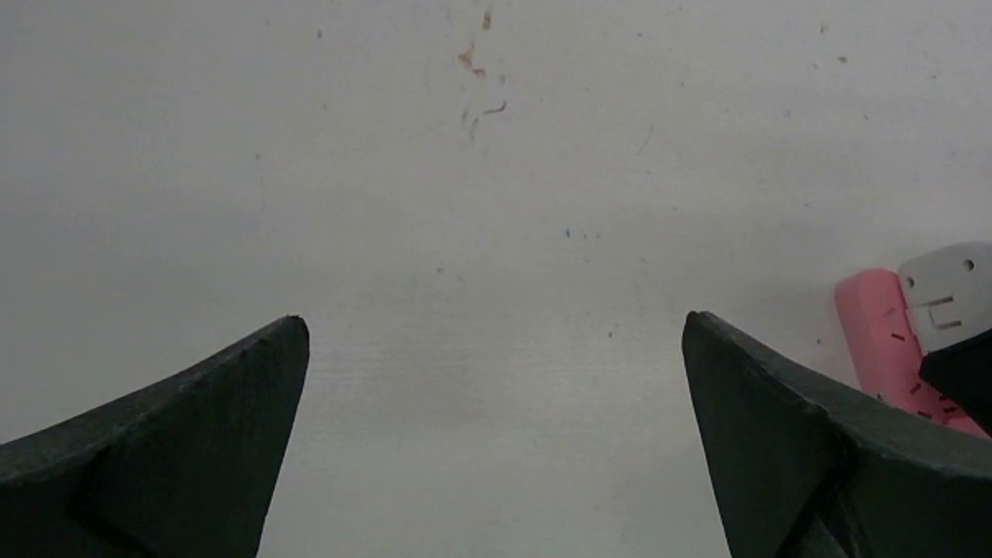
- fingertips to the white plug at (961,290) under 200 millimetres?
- no
